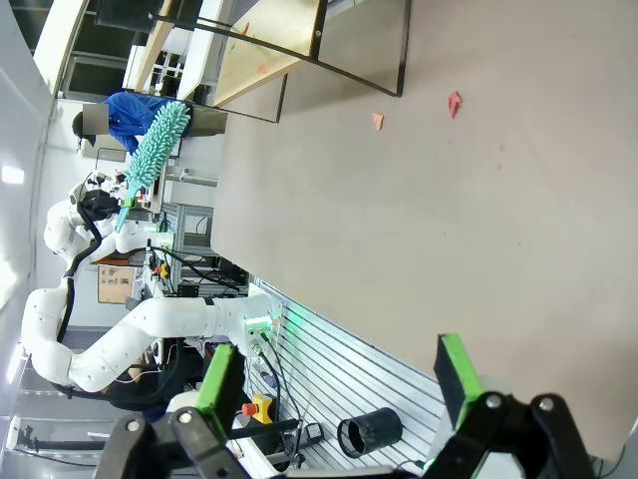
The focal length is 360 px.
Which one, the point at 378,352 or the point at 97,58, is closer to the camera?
the point at 378,352

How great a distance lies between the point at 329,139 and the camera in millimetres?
637

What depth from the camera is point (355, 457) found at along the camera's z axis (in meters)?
0.585

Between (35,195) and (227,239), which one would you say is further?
(35,195)

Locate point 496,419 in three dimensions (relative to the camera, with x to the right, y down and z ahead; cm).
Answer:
(5.1, 5.0, 8.6)

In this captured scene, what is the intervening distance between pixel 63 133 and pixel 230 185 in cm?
506.4

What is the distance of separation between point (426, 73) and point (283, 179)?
40.9cm

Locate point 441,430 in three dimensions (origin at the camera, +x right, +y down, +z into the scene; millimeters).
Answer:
(209, 315, 534)

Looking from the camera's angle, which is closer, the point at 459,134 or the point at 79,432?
the point at 459,134

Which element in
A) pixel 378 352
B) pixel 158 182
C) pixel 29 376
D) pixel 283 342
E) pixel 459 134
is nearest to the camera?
pixel 459 134

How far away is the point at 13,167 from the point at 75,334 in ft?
10.008

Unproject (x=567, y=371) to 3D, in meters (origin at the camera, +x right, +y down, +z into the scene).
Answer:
(0.245, 0.123, 0.277)

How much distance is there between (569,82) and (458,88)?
0.505ft

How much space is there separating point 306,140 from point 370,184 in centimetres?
22.9

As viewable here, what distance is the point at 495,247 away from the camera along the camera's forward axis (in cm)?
36.2

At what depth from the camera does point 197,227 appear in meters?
2.984

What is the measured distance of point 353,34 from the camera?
0.591 m

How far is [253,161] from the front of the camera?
0.925m

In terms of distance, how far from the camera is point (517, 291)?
336 mm

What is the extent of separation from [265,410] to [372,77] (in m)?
0.936

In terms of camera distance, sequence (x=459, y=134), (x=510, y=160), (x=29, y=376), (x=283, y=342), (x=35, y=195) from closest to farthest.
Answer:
(x=510, y=160), (x=459, y=134), (x=283, y=342), (x=29, y=376), (x=35, y=195)

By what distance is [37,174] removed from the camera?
4.221 m

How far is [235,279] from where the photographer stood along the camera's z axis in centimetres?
275.4
